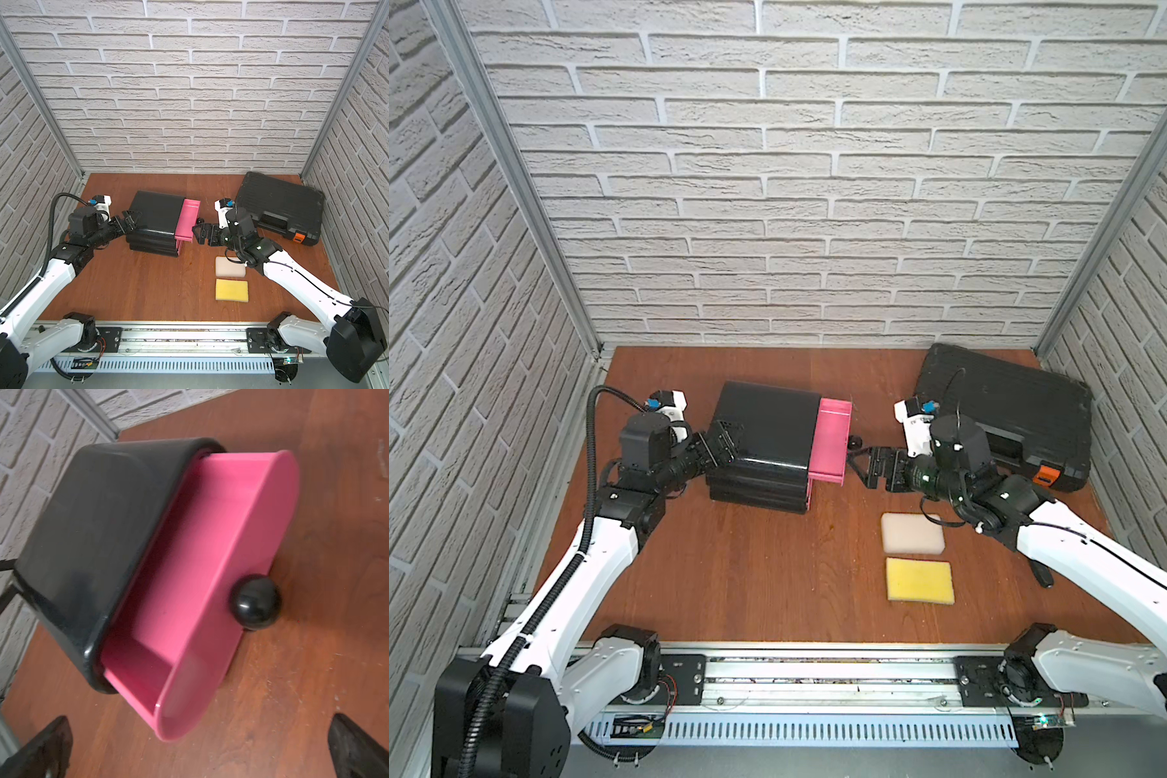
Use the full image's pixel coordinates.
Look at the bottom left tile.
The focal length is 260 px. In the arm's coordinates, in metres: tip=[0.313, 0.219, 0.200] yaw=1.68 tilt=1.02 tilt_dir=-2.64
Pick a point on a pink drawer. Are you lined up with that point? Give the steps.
Pink drawer: at (204, 549)
Spot straight below the gripper: (309, 721)
Error right in the image ≈ -0.031 m
Error up in the image ≈ 0.111 m
Image right, in the arm's axes = (cos(yaw), sin(yaw)) = (cos(1.68), sin(1.68)) = (-0.109, 0.994)
Image up, in the arm's axes = (-sin(yaw), cos(yaw)) = (-0.994, -0.109)
Move = error right · image right + error up · image up = -0.031 · (-0.109, 0.994) + 0.111 · (-0.994, -0.109) = (-0.107, -0.043) m
New position = tip + move = (0.313, 0.219) + (-0.107, -0.043) = (0.206, 0.176) m
Length of the move = √((-0.107)² + (-0.043)²) = 0.115 m
Lined up (within 0.02 m)? 0.115 ≥ 0.02, so no
